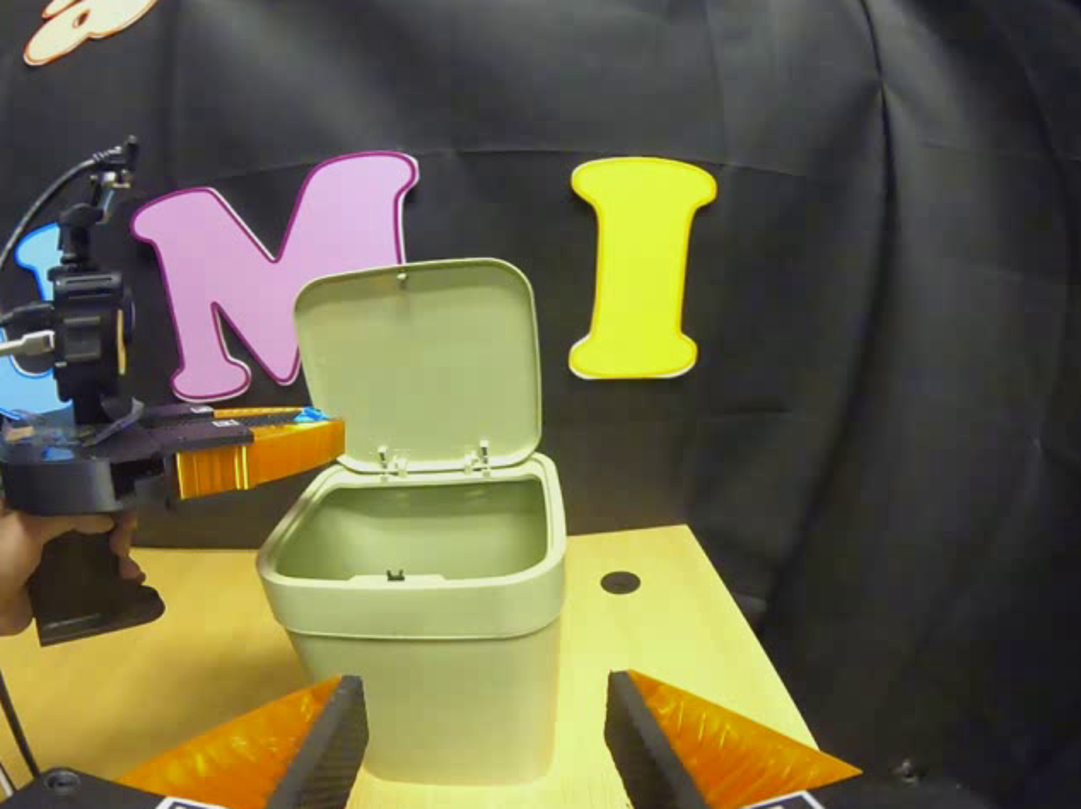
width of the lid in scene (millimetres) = 187
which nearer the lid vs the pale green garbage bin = lid
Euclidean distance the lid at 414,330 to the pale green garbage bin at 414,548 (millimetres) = 242
